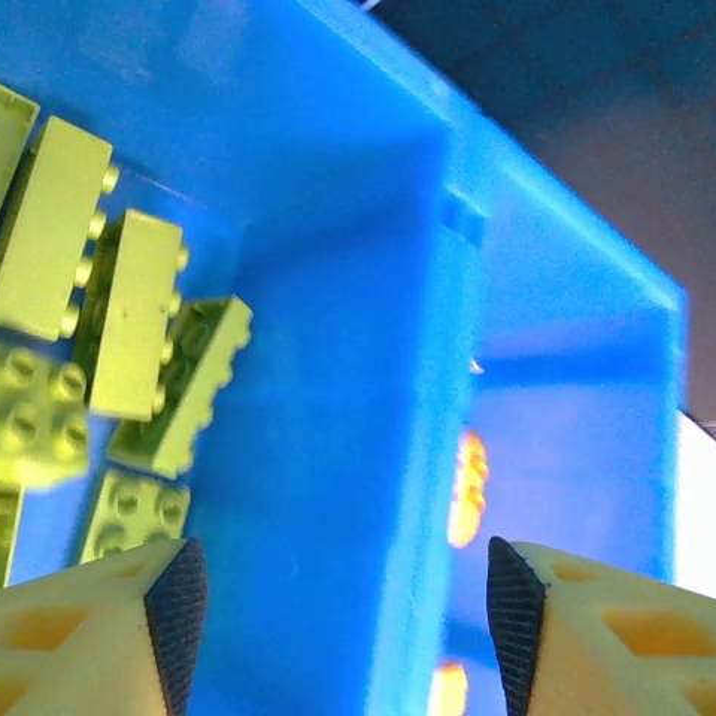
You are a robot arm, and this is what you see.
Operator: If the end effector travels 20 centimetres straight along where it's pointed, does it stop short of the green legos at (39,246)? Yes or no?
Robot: no
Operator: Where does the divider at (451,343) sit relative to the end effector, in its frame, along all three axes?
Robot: right: 2.7 centimetres; up: 0.6 centimetres; forward: 7.3 centimetres
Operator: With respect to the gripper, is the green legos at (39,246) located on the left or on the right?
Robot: left
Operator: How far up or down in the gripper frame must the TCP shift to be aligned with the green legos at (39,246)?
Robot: up: 2.7 centimetres
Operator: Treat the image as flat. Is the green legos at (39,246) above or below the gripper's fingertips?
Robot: above
